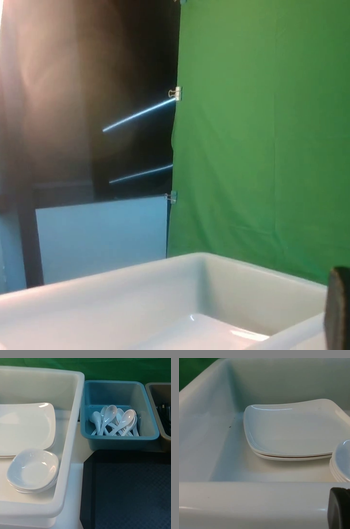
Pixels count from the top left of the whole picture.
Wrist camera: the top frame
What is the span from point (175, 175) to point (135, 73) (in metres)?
0.32

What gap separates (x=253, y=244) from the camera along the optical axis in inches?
35.20

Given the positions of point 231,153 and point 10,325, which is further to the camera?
point 231,153

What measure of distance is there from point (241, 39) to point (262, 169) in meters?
0.28

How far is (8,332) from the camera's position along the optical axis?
71.7 centimetres

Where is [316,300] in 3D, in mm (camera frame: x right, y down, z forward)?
(239, 214, 727)

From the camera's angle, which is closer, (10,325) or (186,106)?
(10,325)

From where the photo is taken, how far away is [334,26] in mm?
745

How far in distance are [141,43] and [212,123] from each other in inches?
14.52

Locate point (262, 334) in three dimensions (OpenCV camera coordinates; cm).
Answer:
(16.5, 30.4, 82.2)

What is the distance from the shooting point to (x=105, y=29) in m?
1.18

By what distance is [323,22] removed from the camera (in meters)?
0.76

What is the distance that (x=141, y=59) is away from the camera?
1226mm

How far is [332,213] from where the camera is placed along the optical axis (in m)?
0.75

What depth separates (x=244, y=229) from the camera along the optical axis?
0.92 meters

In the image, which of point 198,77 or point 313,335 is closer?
point 313,335

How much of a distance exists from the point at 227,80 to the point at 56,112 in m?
0.43

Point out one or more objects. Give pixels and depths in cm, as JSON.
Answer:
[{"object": "green cloth", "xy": [344, 136], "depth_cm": 72.8}]
